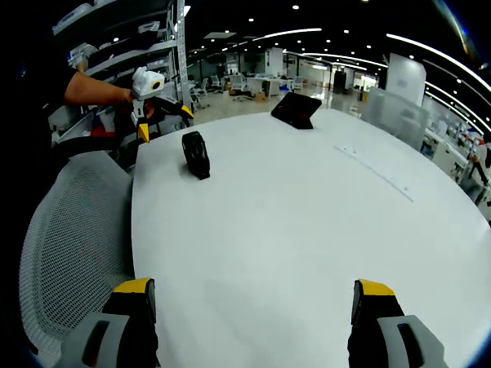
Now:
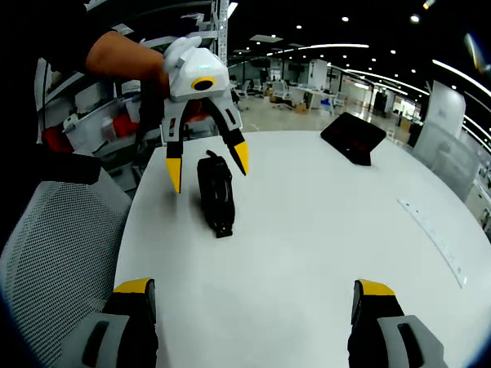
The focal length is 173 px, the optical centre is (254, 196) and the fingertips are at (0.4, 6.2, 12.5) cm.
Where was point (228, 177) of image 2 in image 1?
[202, 140]
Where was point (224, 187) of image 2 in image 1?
[201, 145]
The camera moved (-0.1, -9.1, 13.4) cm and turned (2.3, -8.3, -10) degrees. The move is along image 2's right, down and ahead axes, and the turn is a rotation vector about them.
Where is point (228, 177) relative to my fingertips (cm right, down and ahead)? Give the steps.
Same point in image 1: (202, 140)
Lens distortion: too large to triangulate
Depth ≈ 23.7 cm
Right of the camera = (x - centre x) × depth / focal length = (228 - 254) × 23.7 / 173 = -3.6 cm
Down from the camera = (y - centre y) × depth / focal length = (177 - 196) × 23.7 / 173 = -2.6 cm
Offset = (right, down, depth) - fingertips = (-3.6, -2.6, 23.7) - (0.4, 6.2, 12.5) = (-4.0, -8.8, 11.2) cm
Between the fingers? no
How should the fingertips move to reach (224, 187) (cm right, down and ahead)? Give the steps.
Same point in image 1: (201, 145)
Lens distortion: too large to triangulate
Depth ≈ 23.4 cm
Right of the camera ≈ -4.2 cm
Down from the camera ≈ -1.3 cm
Offset = (right, down, depth) - fingertips = (-4.2, -1.3, 23.4) - (0.4, 6.2, 12.5) = (-4.6, -7.5, 10.9) cm
Between the fingers? no
